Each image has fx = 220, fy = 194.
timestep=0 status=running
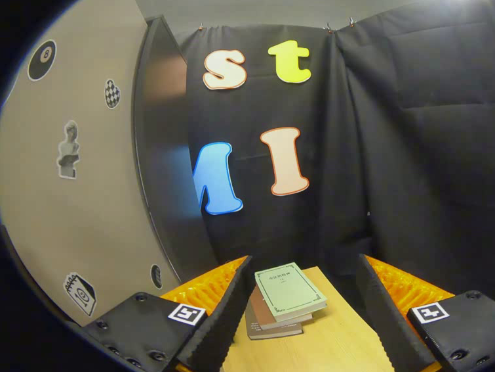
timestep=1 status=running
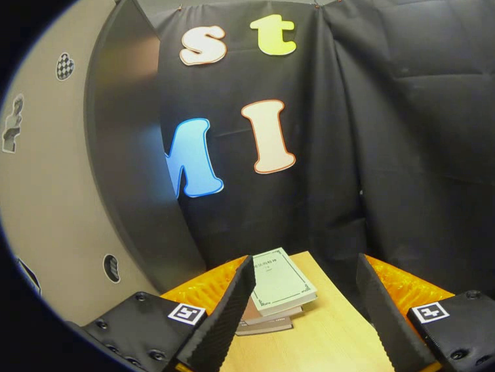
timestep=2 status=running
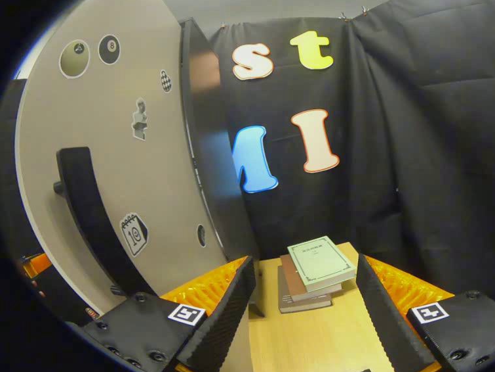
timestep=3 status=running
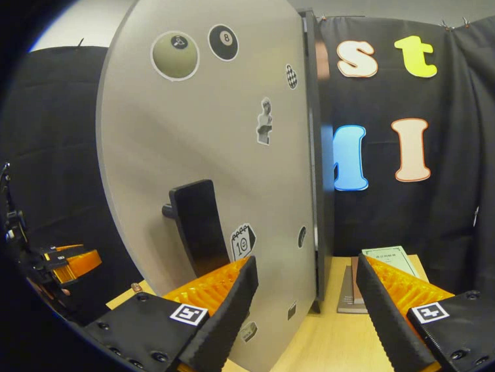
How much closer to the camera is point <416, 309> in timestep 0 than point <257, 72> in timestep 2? 83.9 centimetres
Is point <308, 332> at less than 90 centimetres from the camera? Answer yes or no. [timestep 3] yes
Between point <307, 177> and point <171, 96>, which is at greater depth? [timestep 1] point <307, 177>
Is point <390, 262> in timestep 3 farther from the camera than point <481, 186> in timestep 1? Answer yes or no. yes
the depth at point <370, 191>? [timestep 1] ~74.6 centimetres
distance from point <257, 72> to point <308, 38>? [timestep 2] ~36.8 centimetres
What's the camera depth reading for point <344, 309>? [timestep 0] ~53.8 centimetres
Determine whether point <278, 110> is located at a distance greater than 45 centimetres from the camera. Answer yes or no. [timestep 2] yes
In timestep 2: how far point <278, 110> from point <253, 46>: ~43.2 centimetres
